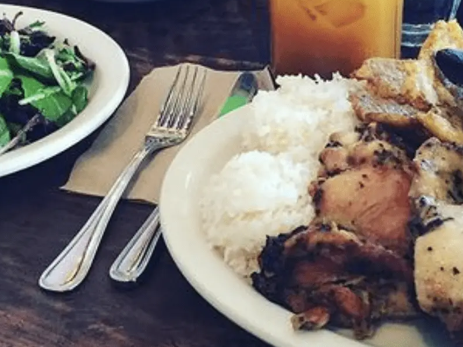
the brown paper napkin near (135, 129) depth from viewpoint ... 83.0 centimetres
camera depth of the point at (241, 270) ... 68.5 centimetres
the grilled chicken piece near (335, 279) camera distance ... 66.1 centimetres
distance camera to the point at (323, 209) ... 69.2 centimetres
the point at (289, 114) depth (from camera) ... 75.0 centimetres
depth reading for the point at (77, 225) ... 75.2 centimetres
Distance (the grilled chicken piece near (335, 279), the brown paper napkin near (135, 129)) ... 21.6 centimetres
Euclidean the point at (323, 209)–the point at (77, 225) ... 15.0 centimetres
